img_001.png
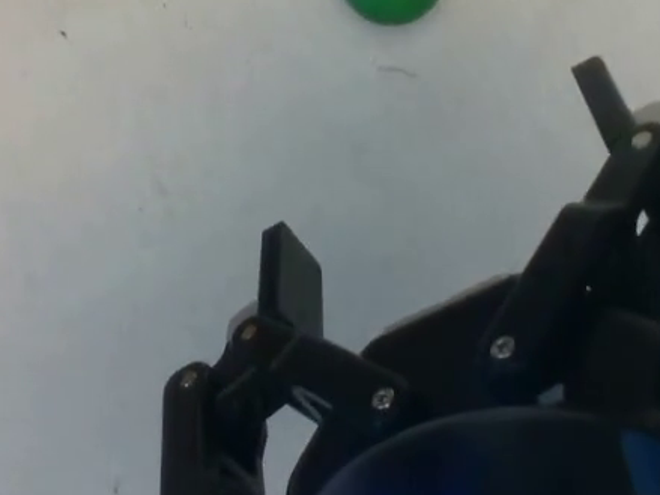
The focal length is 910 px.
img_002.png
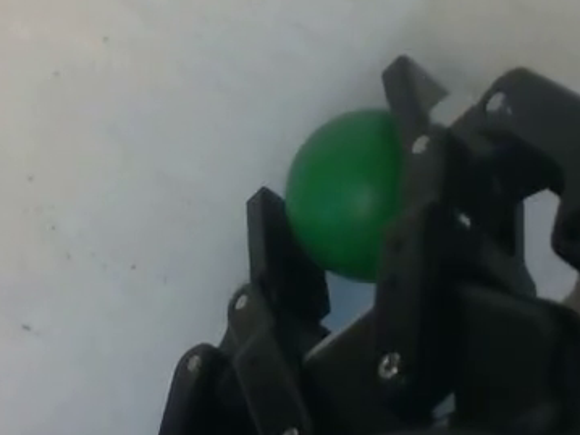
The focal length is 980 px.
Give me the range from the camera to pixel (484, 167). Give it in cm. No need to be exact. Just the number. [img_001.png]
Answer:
44
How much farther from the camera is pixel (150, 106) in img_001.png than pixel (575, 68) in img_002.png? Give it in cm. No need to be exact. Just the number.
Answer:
14
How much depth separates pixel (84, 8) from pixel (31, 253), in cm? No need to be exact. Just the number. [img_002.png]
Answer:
4
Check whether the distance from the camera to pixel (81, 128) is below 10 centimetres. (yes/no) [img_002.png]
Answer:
no
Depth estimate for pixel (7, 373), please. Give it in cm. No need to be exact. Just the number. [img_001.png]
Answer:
53
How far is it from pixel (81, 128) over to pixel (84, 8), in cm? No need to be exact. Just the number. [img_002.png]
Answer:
4
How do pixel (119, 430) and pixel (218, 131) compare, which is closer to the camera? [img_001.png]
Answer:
pixel (218, 131)
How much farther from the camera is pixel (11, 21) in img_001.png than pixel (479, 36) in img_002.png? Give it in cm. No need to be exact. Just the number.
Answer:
13
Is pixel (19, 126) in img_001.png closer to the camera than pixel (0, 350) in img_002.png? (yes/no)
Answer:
no
